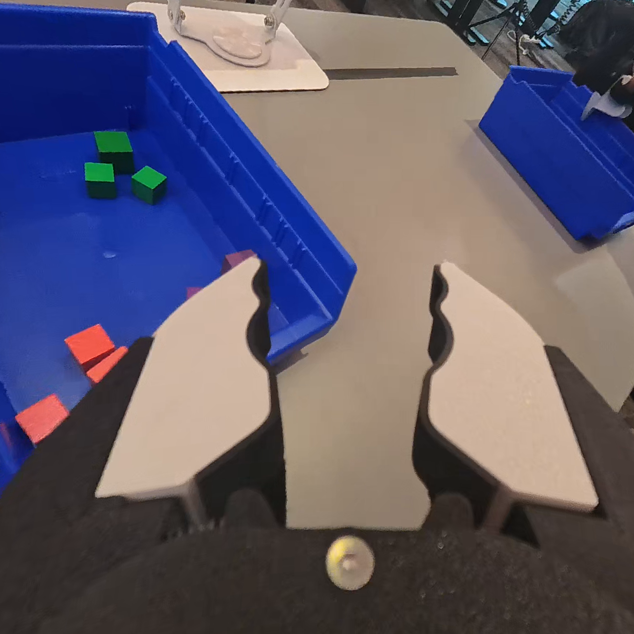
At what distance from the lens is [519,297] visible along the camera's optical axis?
463mm

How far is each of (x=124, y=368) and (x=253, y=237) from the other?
0.856 feet

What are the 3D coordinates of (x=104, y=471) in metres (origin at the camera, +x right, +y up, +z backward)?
(-0.033, -0.024, -0.068)

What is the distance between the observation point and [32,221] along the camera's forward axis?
1.046ft

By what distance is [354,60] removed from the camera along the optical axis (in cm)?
61.0

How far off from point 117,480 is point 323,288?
23.8cm

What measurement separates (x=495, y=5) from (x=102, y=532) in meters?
4.95

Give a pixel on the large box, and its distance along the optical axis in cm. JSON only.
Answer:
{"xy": [241, 149], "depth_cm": 30.6}

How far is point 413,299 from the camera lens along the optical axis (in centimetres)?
40.7

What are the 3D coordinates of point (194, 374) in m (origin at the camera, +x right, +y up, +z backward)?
(-0.025, -0.011, -0.085)

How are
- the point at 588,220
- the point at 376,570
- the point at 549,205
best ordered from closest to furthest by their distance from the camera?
the point at 376,570 → the point at 588,220 → the point at 549,205

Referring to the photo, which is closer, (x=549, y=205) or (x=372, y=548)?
(x=372, y=548)

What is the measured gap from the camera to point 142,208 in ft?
1.16

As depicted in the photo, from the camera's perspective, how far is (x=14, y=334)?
280mm

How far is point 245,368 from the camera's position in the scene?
85 millimetres

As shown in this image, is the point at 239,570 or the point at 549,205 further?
the point at 549,205

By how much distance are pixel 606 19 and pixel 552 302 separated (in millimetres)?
516

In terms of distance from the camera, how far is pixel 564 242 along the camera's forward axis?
55.9 cm
